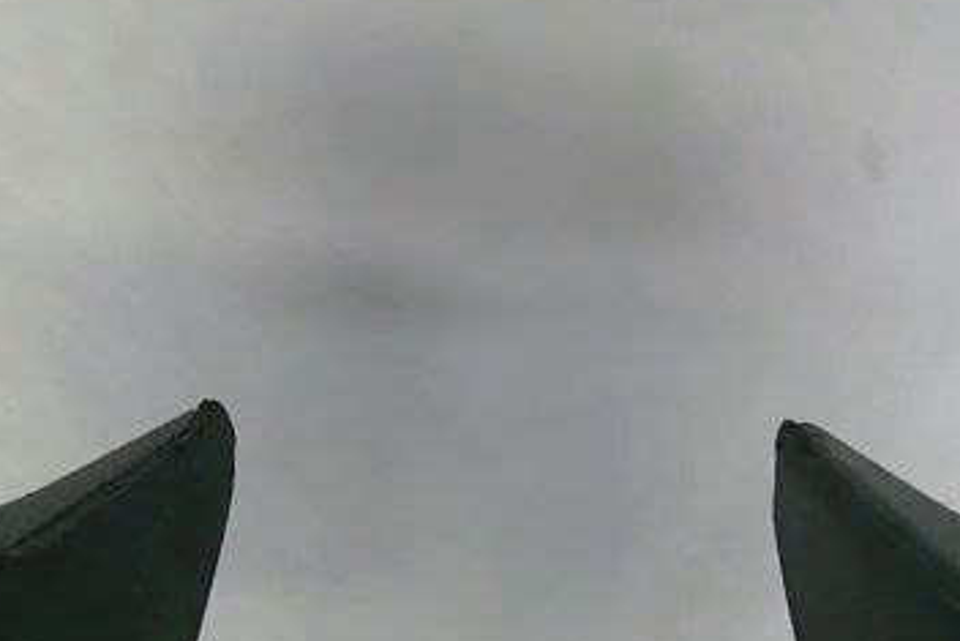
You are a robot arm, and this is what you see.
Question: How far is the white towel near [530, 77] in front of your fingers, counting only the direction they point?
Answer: 123 millimeters.

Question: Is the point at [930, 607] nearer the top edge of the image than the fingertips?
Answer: No.

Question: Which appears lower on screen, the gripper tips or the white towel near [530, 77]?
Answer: The gripper tips.

